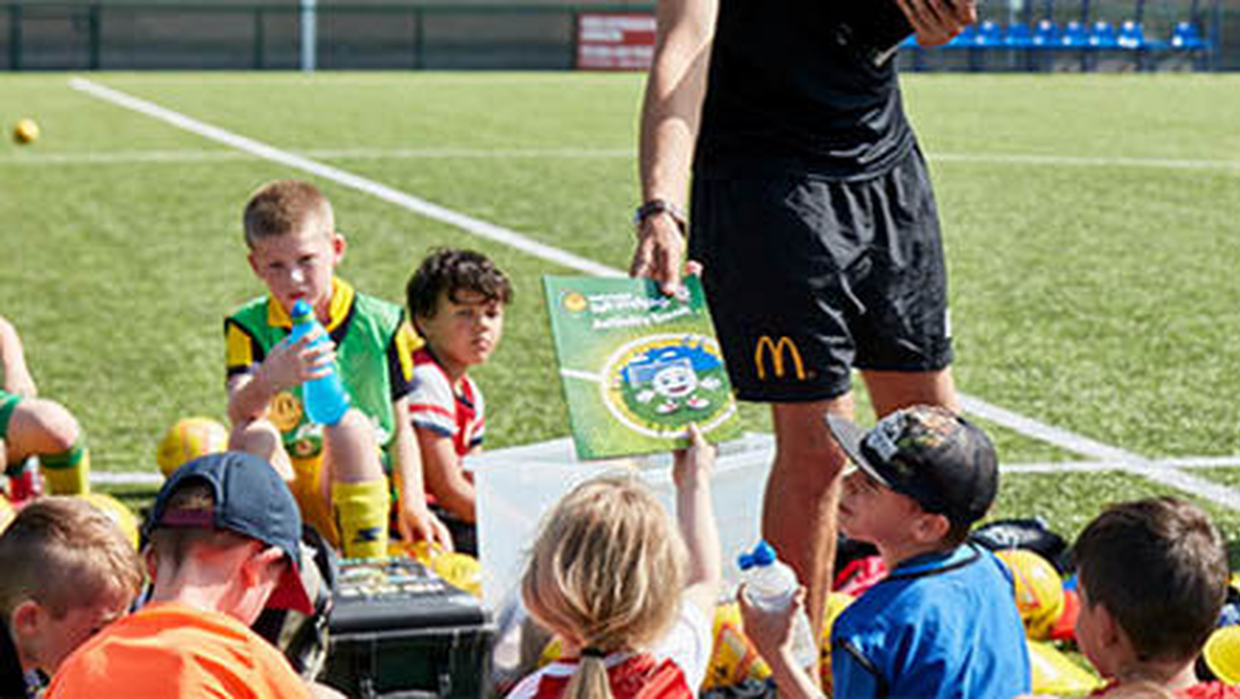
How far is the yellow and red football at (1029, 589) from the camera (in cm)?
476.2
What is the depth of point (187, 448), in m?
6.270
